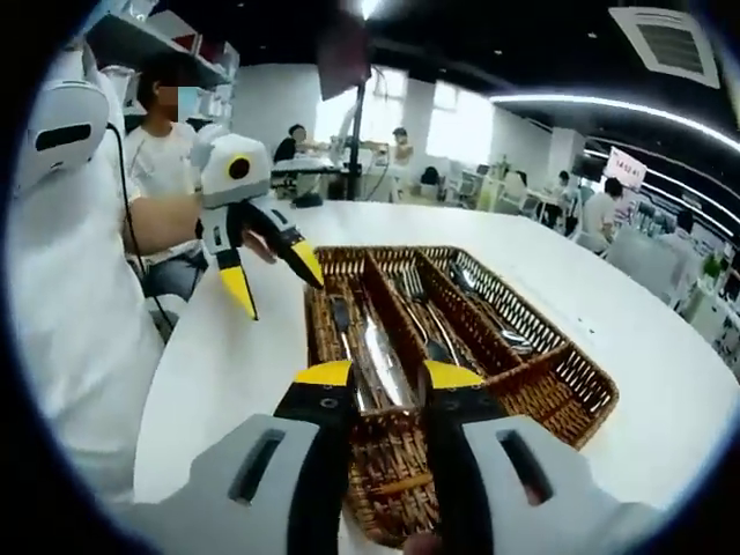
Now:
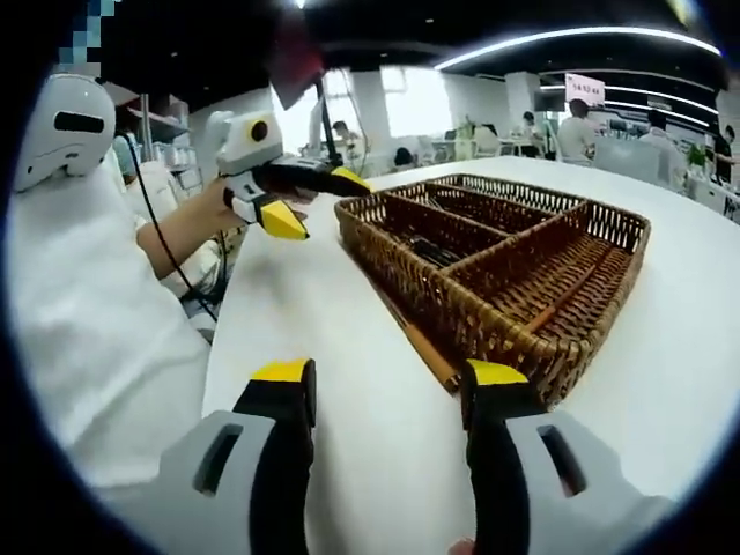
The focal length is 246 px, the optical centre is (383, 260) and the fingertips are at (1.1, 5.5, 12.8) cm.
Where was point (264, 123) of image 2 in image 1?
[246, 160]
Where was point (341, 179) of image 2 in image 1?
[296, 258]
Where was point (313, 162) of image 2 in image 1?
[286, 217]
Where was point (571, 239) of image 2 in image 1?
[529, 381]
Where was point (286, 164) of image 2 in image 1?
[261, 210]
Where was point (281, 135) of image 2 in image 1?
[266, 172]
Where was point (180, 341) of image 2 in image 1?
[138, 350]
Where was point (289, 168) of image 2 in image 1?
[262, 217]
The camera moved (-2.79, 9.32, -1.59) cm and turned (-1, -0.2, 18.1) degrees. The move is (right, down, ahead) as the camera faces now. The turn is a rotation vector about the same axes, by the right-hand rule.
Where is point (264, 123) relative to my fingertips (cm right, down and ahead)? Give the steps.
Match in image 1: (246, 160)
Lens distortion: too large to triangulate
Estimated depth ~ 21.1 cm
Right of the camera ~ -12.8 cm
Down from the camera ~ -14.7 cm
Offset = (right, down, depth) - fingertips = (-12.8, -14.7, 21.1) - (1.1, 5.5, 12.8) = (-13.9, -20.2, 8.3) cm
Between the fingers? no
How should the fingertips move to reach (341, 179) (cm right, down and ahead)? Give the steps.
Match in image 1: (296, 258)
Lens distortion: small
Corrected for the turn = (296, 258) rotated by (1, 0.2, -18.1) degrees = (300, 281)
Disparity in y = 281 - 179 = 102 px
Pixels from centre = 281 - 260 = 21 px
Depth = (focal length * move down - pixels from centre * move ahead) / disparity = (246 * 9.32 - 21 * (-1.59)) / 102 = (2292.72 - (-33.39)) / 102 = 2326.11 / 102 = 22.8 cm
Right of the camera ~ -4.0 cm
Down from the camera ~ -7.8 cm
Offset = (right, down, depth) - fingertips = (-4.0, -7.8, 22.8) - (1.1, 5.5, 12.8) = (-5.1, -13.3, 10.0) cm
Between the fingers? no
